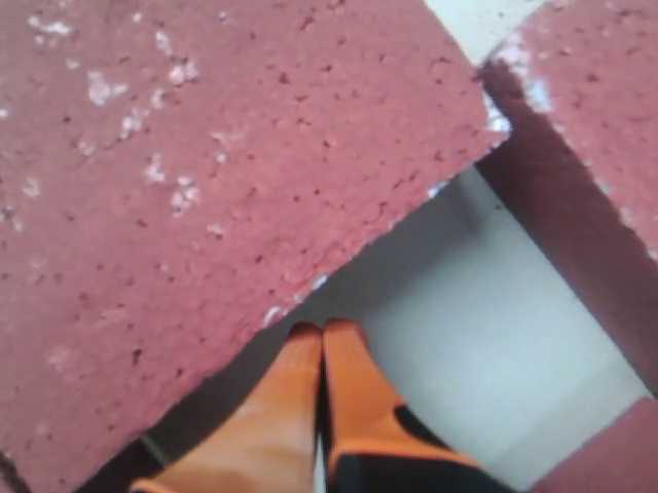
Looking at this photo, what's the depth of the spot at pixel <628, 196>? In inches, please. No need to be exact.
approx. 4 in
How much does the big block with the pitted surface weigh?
I can't tell from the photo.
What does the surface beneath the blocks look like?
Smooth and pale grey or whitish.
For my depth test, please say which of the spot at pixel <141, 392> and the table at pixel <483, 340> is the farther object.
the table at pixel <483, 340>
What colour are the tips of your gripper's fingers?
Orange.
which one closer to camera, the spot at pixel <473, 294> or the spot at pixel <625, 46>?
the spot at pixel <625, 46>
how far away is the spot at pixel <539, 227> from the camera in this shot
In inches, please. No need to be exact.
approx. 5 in
